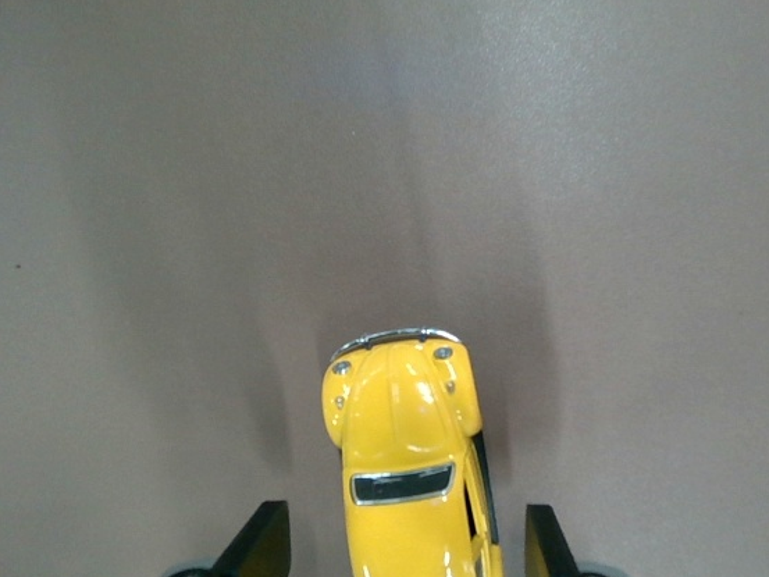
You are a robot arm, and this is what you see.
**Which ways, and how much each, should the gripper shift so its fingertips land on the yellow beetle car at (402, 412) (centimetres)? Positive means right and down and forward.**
[-0.2, -3.8, -1.0]

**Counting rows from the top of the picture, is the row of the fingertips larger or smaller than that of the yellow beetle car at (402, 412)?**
larger

